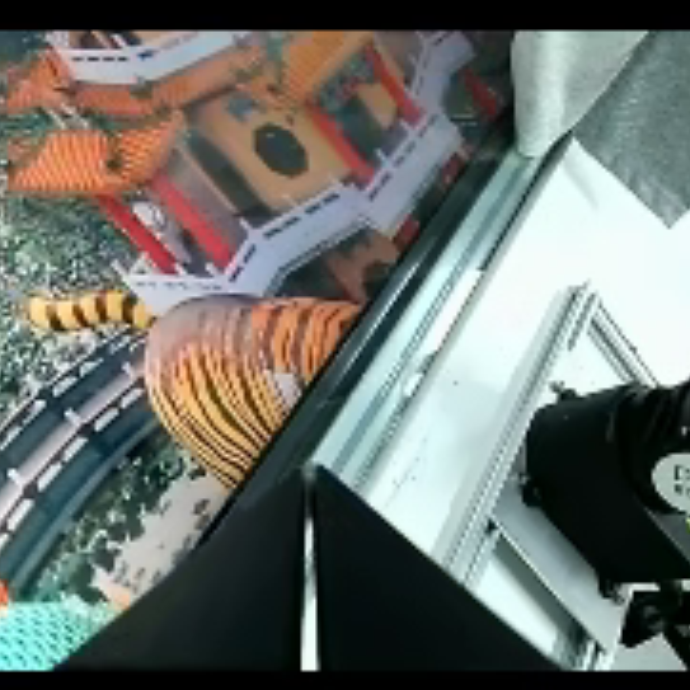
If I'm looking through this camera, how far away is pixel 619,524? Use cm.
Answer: 60.0
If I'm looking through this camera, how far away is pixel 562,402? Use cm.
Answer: 66.4
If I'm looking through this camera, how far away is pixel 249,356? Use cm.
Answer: 50.4
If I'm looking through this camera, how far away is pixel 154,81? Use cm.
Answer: 50.9
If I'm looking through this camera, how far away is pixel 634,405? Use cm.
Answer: 58.7
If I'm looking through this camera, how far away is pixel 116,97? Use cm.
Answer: 48.6
